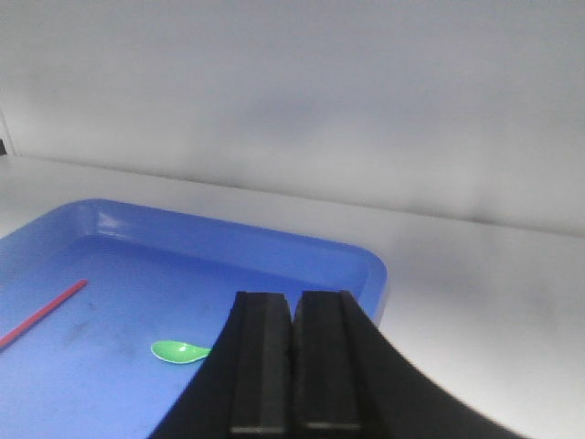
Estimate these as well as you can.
Question: Now determine: the point at (143, 321) or the point at (397, 210), which is farther from the camera? Return JSON.
Answer: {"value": "point at (397, 210)"}

Question: Which one is closer up, the point at (394, 412) or the point at (193, 27)? Return JSON.
Answer: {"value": "point at (394, 412)"}

Question: What is the depth value of the point at (335, 16)? [inches] Return JSON.
Answer: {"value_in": 17.2}

Question: how far away is the point at (268, 404) from the point at (143, 321)
[inches] Return JSON.
Answer: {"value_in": 11.4}

Question: Can you tell me which is farther away, the point at (17, 138) or the point at (268, 404)? Return JSON.
Answer: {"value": "point at (17, 138)"}

